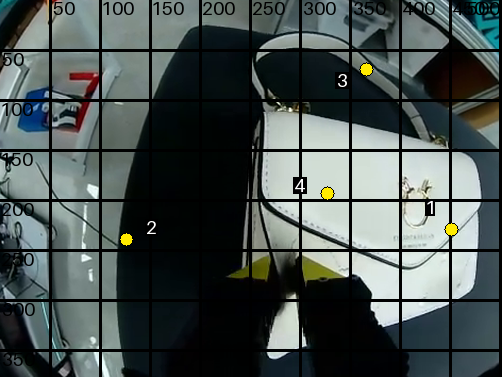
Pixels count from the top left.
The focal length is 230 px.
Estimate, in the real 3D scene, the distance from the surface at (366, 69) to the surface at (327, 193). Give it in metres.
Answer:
0.153
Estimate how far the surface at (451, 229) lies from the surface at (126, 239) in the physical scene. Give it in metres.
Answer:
0.251
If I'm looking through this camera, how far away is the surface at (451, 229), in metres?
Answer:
0.124
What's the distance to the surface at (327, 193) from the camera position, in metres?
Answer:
0.113
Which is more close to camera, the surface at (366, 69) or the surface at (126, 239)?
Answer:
surface at (126, 239)
